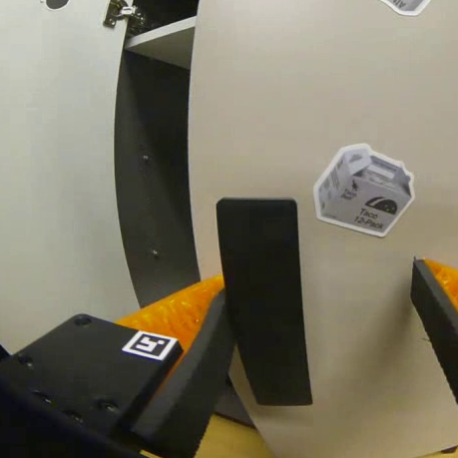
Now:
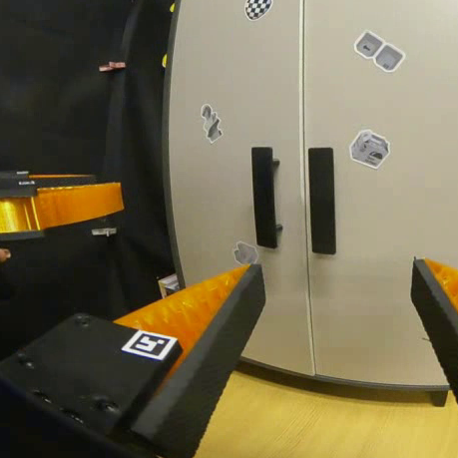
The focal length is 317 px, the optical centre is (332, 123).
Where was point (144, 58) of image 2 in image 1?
hidden
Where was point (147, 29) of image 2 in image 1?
hidden
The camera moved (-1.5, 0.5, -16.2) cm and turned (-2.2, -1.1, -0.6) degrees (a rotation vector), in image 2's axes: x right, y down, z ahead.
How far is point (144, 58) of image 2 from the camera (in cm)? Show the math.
Match in image 1: hidden, so can't triangulate
Depth by eye ≈ 115.1 cm
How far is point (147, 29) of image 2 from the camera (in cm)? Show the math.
Match in image 1: hidden, so can't triangulate
Depth by eye ≈ 116.6 cm
